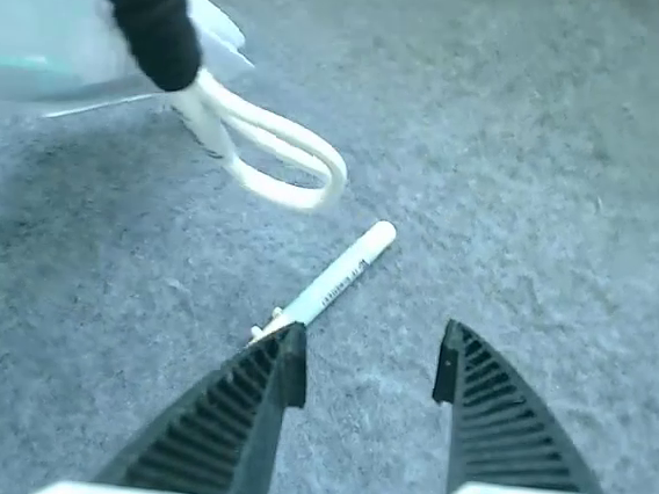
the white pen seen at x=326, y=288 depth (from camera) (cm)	22
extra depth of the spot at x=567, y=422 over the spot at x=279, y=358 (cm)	7
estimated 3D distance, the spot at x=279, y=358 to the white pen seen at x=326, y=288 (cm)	11
